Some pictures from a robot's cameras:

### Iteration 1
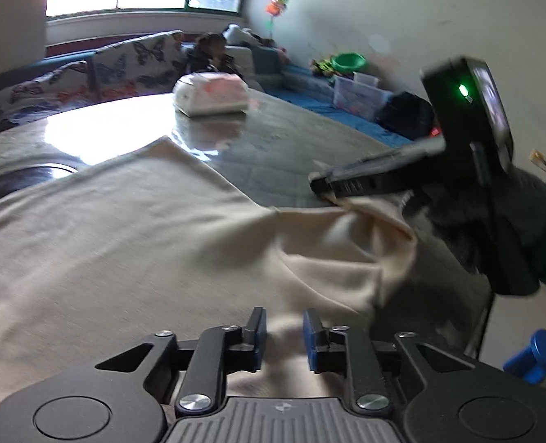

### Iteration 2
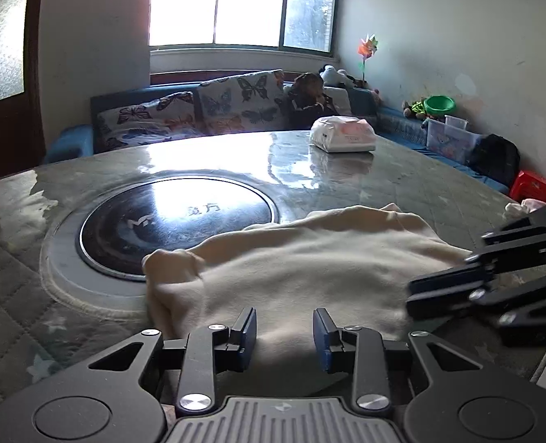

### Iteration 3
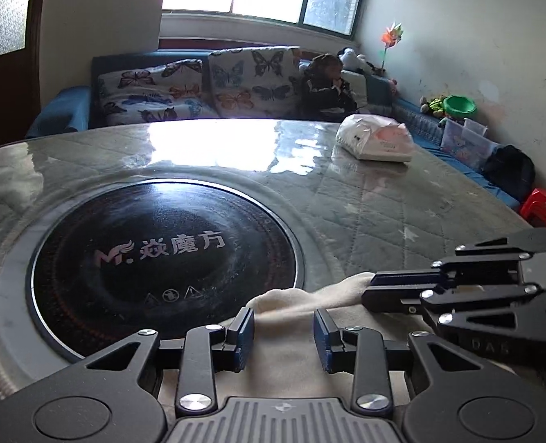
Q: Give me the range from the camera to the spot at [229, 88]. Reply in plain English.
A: It's 1704 mm away.
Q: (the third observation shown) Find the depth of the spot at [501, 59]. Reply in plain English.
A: Its depth is about 1519 mm.
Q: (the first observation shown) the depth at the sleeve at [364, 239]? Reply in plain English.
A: That's 246 mm.
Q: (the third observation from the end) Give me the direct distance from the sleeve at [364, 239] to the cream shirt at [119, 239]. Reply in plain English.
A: It's about 198 mm.
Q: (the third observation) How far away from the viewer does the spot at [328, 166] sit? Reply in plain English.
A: I'd estimate 439 mm.
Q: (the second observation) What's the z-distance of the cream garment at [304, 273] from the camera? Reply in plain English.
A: I'd say 220 mm.
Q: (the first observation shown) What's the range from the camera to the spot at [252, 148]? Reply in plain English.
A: Depth: 402 mm.
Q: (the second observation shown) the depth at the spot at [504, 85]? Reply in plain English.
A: Roughly 1561 mm.
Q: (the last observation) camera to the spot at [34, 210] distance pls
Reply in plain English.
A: 251 mm, roughly.
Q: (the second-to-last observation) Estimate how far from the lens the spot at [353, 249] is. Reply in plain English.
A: It's 253 mm away.
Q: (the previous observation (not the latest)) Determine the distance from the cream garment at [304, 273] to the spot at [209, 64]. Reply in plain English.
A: I get 2753 mm.
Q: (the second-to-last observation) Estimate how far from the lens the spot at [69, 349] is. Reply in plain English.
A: It's about 163 mm away.
